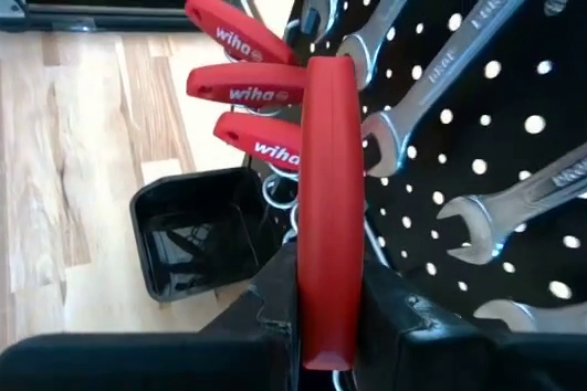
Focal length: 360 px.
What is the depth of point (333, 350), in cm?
8.1
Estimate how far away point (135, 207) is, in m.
0.294
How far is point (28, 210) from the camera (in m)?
0.360
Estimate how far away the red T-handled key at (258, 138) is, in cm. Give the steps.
Real size ≈ 2.0 cm
Endpoints: (254, 155), (265, 117)
Size in pixels = √((265 - 254)² + (155 - 117)²) = 40 px
Distance from the camera = focal length · real size / size in pixels = 360 · 2.0 / 40 = 18.0 cm
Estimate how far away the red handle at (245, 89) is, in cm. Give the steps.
Real size ≈ 2.1 cm
Endpoints: (245, 104), (247, 63)
Size in pixels = √((247 - 245)² + (104 - 63)²) = 41 px
Distance from the camera = focal length · real size / size in pixels = 360 · 2.1 / 41 = 18.4 cm
